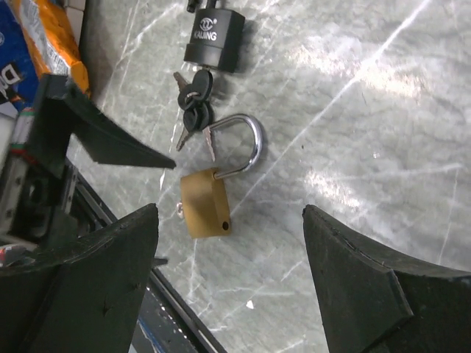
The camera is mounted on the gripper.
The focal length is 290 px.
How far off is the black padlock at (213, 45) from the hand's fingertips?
From the fingertips, the distance to the black padlock at (213, 45) comes to 16.2 cm.
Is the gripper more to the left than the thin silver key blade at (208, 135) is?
Nope.
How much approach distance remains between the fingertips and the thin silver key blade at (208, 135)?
In the pointing direction, the distance still to close between the jaws and the thin silver key blade at (208, 135) is 13.8 cm.
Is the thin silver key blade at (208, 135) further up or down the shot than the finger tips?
In the shot, the thin silver key blade at (208, 135) appears further up.
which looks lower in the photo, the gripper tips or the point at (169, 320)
In the photo, the point at (169, 320) appears lower than the gripper tips.
